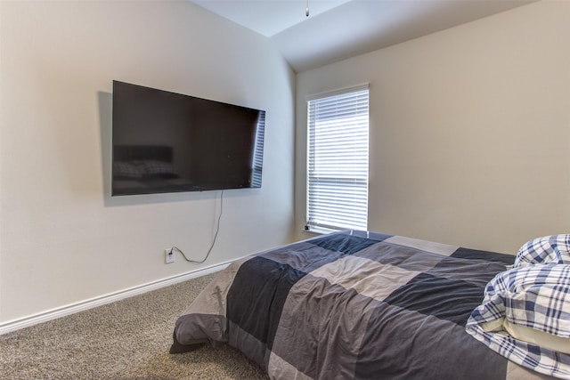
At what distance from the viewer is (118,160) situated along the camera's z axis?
2.22 m

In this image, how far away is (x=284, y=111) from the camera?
3746 millimetres

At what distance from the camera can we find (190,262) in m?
2.95

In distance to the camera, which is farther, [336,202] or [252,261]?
[336,202]

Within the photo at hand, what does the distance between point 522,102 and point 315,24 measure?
1984 mm

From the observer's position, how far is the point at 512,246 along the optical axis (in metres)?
2.40

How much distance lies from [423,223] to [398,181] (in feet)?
1.55

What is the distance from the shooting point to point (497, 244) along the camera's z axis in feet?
8.13

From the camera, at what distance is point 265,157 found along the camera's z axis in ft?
11.5

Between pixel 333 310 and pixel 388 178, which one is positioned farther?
pixel 388 178

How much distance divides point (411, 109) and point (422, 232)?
1217 mm

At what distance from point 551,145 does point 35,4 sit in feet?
12.5

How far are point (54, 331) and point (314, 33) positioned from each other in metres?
3.42

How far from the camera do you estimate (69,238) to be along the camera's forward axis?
222cm

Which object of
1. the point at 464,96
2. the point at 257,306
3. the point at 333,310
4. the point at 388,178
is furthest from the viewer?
the point at 388,178

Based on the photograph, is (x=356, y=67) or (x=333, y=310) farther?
(x=356, y=67)

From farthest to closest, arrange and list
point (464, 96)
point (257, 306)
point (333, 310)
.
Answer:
point (464, 96)
point (257, 306)
point (333, 310)

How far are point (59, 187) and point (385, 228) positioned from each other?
9.54 ft

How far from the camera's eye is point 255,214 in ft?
11.4

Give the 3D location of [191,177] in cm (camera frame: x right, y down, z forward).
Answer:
(-86, -11, 271)

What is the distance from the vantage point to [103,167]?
233 centimetres

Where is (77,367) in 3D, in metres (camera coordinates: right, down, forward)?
(-1.15, 0.99, 1.64)

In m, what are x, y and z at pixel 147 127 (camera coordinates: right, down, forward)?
(-1.10, -0.50, 2.36)
